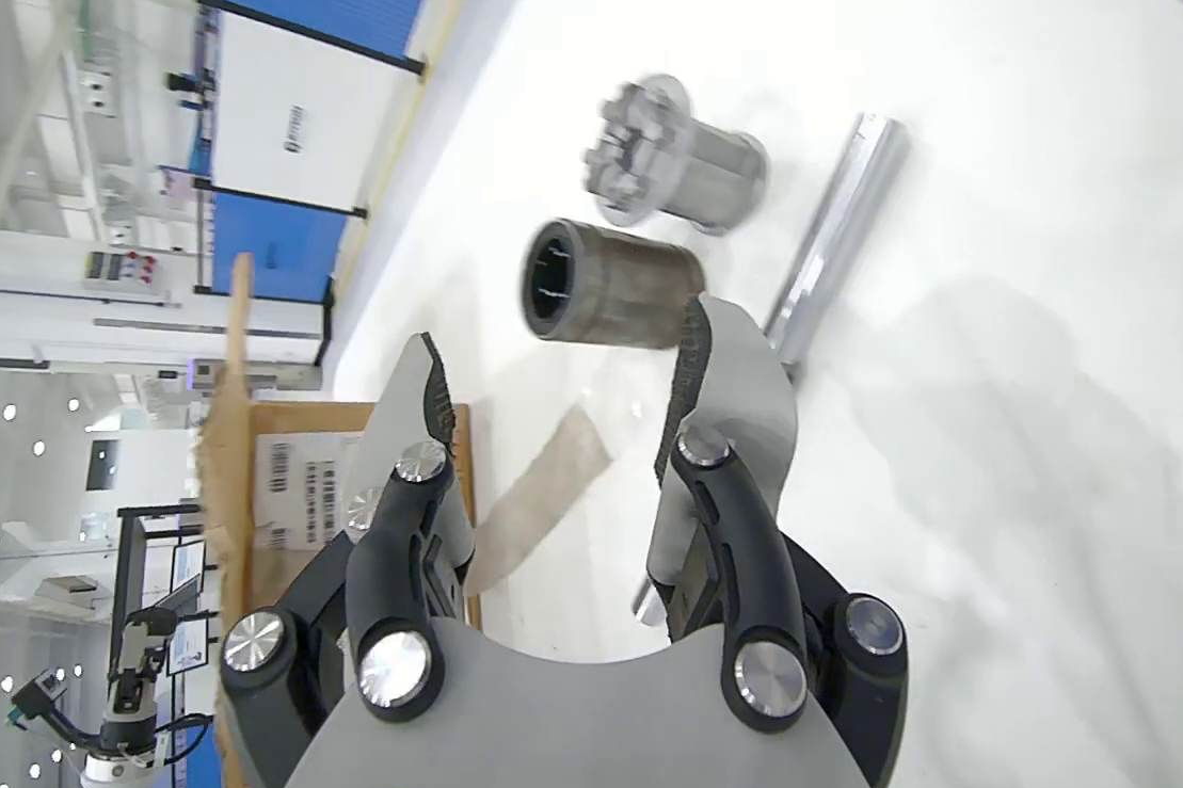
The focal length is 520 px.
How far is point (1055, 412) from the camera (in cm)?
12.8
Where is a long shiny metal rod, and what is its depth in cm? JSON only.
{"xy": [869, 162], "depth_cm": 15.9}
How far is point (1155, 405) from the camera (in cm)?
11.1
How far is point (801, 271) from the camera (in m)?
0.177
